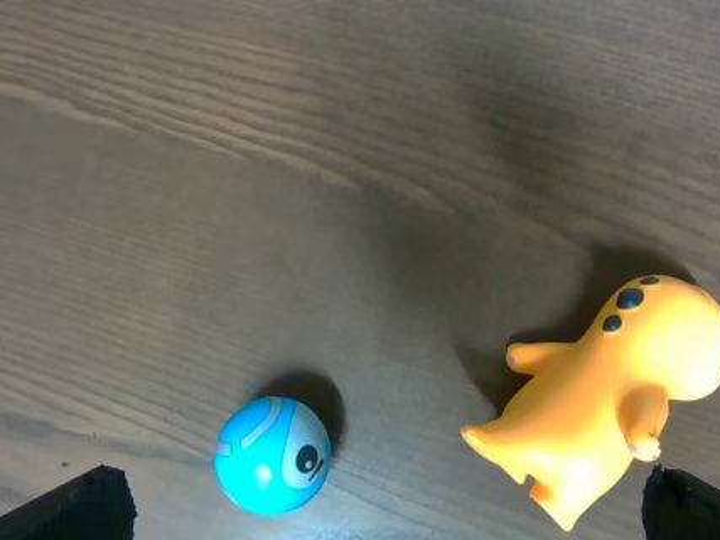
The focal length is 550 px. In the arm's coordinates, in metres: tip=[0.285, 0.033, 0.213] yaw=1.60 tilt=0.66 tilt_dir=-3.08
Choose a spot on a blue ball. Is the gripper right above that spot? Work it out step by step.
Blue ball: at (274, 448)
Spot straight below the gripper: (388, 440)
Offset right in the image: about -0.054 m
Offset up in the image: about -0.002 m
Image right, in the arm's axes = (cos(yaw), sin(yaw)) = (cos(1.60), sin(1.60)) = (-0.029, 1.000)
Image up, in the arm's axes = (-sin(yaw), cos(yaw)) = (-1.000, -0.029)
Move = offset right * image right + offset up * image up = -0.054 * (-0.029, 1.000) + (-0.002) * (-1.000, -0.029) = (0.004, -0.054) m
Target = tip + move = (0.285, 0.033) + (0.004, -0.054) = (0.289, -0.021) m
Length of the move = sqrt(0.004^2 + (-0.054)^2) = 0.054 m
Lined up (within 0.02 m)? 0.054 >= 0.02, so no
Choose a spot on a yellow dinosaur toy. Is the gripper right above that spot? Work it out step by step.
Yellow dinosaur toy: at (582, 421)
Spot straight below the gripper: (388, 440)
Offset right in the image: about 0.091 m
Offset up in the image: about 0.012 m
Image right, in the arm's axes = (cos(yaw), sin(yaw)) = (cos(1.60), sin(1.60)) = (-0.029, 1.000)
Image up, in the arm's axes = (-sin(yaw), cos(yaw)) = (-1.000, -0.029)
Move = offset right * image right + offset up * image up = 0.091 * (-0.029, 1.000) + 0.012 * (-1.000, -0.029) = (-0.015, 0.091) m
Target = tip + move = (0.285, 0.033) + (-0.015, 0.091) = (0.270, 0.124) m
Length of the move = sqrt((-0.015)^2 + 0.091^2) = 0.092 m
Lined up (within 0.02 m)? 0.092 >= 0.02, so no
